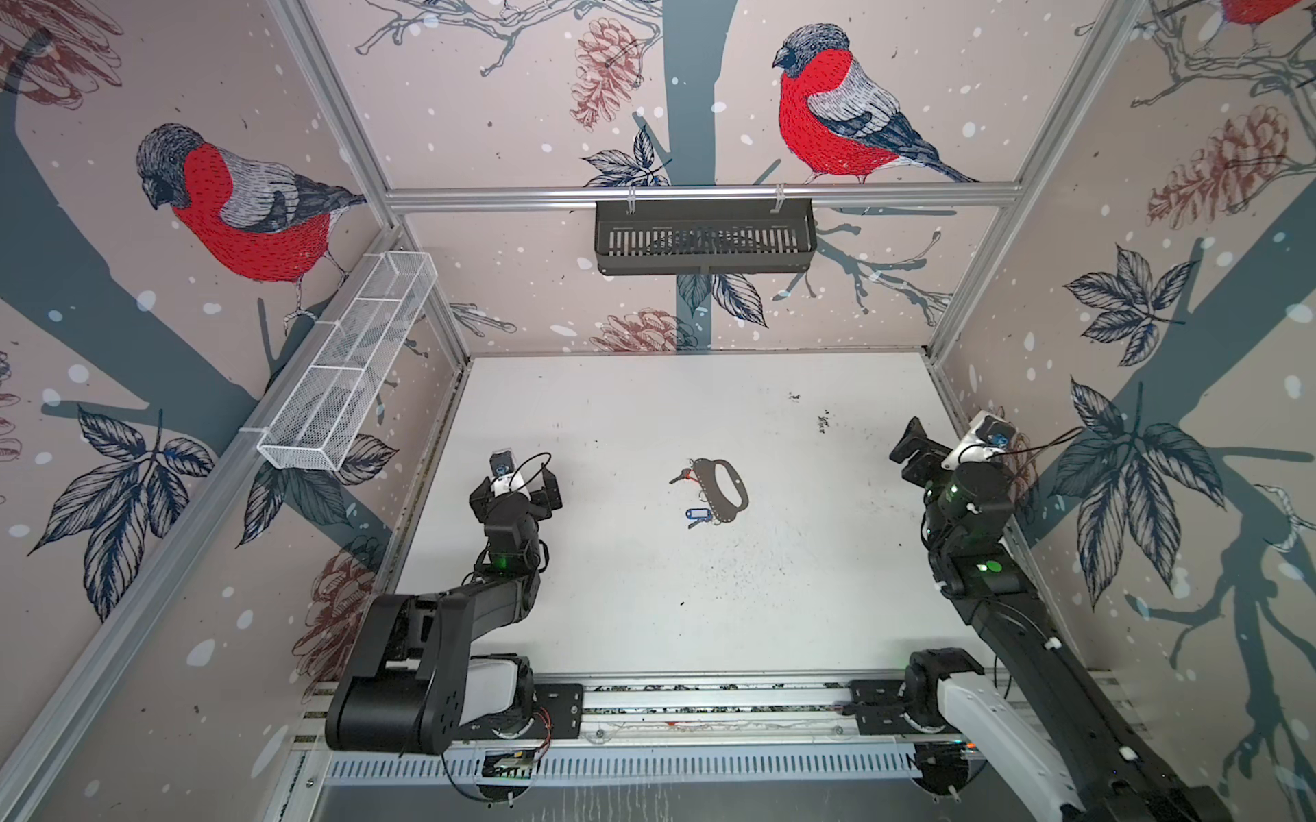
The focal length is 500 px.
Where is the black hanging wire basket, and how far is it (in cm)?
(670, 237), 110.7 cm
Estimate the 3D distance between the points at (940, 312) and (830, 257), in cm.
33.1
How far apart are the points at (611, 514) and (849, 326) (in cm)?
74.3
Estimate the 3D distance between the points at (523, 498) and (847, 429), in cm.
71.3
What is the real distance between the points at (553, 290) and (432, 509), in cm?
53.8
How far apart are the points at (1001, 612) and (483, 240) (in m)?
1.08
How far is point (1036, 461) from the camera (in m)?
0.93
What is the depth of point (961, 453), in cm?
64.2
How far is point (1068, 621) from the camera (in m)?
0.87
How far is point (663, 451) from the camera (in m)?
1.06
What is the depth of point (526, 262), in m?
1.11
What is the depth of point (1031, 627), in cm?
51.0
